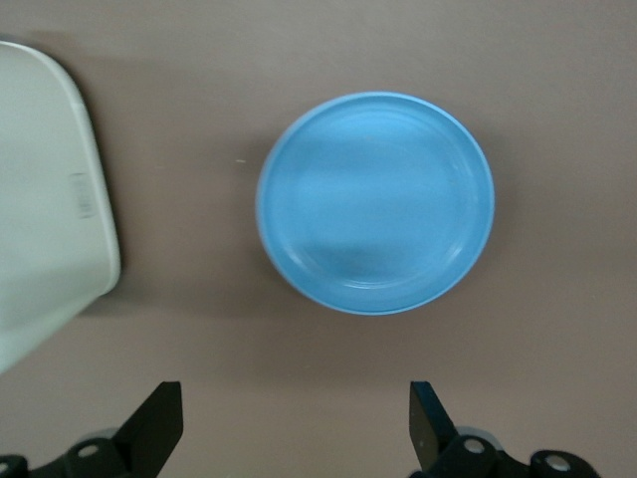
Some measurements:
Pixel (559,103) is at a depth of 12.2 in.
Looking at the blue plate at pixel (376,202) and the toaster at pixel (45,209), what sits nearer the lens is the toaster.
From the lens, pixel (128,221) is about 14.8 in away.
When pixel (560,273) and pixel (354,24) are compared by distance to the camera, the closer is pixel (354,24).
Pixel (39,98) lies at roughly 11.1 in from the camera.
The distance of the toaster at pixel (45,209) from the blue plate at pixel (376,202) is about 10.3 in.
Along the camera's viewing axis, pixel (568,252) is 14.1 in out.
